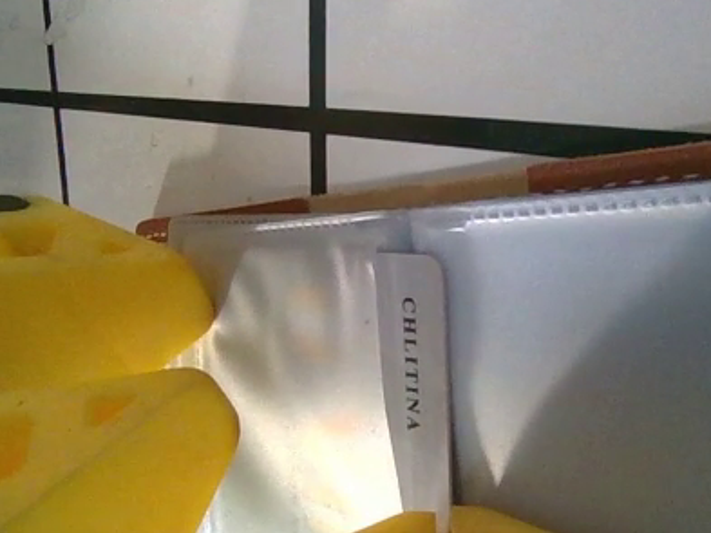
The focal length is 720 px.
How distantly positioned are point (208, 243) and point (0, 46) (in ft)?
0.376

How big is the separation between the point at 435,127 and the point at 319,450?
56 mm

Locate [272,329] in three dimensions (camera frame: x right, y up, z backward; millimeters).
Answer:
(-14, -11, -120)

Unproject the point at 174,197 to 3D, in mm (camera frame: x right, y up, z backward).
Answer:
(-36, 14, -149)

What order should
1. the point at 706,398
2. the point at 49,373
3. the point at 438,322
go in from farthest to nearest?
1. the point at 49,373
2. the point at 438,322
3. the point at 706,398

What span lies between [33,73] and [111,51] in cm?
4.4

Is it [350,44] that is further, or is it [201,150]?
[201,150]

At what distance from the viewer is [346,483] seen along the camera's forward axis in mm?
113

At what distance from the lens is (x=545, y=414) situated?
83mm

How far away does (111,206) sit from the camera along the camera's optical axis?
0.171 metres

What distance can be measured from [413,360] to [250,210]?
0.158 ft

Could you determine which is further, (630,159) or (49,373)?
(49,373)

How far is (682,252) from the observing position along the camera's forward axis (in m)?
0.067

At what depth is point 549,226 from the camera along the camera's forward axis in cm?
7.8

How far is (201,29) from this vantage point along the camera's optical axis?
132mm

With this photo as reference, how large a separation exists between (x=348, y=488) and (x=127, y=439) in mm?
38

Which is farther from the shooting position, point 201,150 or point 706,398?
point 201,150

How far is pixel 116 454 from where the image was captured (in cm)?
8.9

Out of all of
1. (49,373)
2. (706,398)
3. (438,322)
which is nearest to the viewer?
(706,398)

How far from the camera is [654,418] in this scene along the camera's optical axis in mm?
72

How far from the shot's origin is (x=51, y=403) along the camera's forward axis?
9.5cm

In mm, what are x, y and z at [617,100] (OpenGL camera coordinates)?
(29, 18, -76)

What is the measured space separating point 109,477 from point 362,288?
4.0 cm
